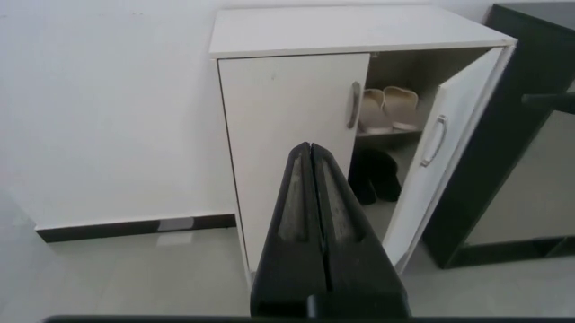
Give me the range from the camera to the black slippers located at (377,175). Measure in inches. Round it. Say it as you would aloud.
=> Thirty-three inches
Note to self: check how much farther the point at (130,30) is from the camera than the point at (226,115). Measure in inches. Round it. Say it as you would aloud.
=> Six inches
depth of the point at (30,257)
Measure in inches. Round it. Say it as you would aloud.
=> Forty-one inches
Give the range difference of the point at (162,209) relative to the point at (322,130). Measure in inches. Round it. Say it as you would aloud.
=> Eighteen inches
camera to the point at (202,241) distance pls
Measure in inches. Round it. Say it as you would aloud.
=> Forty-three inches
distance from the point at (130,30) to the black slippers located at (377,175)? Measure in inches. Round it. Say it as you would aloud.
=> Twenty-nine inches
